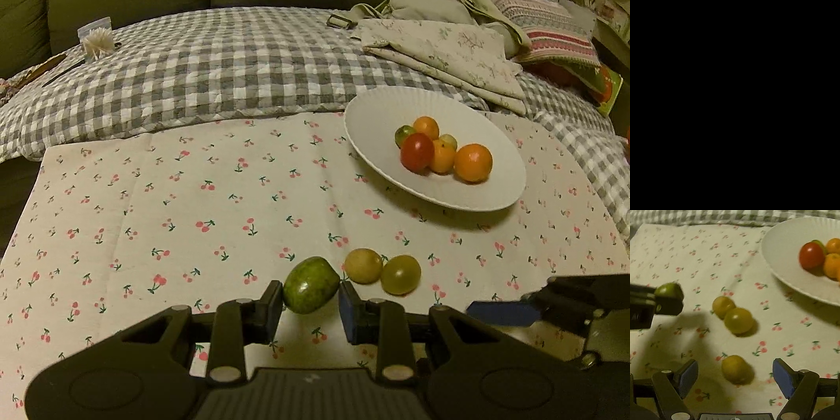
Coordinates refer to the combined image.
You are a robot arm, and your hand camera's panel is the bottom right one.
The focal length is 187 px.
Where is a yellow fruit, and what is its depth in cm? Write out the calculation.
Location: (737, 370)
Edge pixels: (727, 380), (746, 361)
Apparent span = sqrt((746 - 727)**2 + (380 - 361)**2) = 27 px
Physical span ~ 2.5 cm
Depth = focal length * physical span / apparent span = 187 * 2.5 / 27 = 17.3 cm
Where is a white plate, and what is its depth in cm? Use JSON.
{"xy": [786, 232], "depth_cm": 27.0}
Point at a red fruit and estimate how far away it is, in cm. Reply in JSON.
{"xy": [810, 254], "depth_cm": 22.1}
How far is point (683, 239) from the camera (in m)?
0.378
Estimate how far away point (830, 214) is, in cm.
28.6
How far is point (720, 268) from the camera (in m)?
0.282
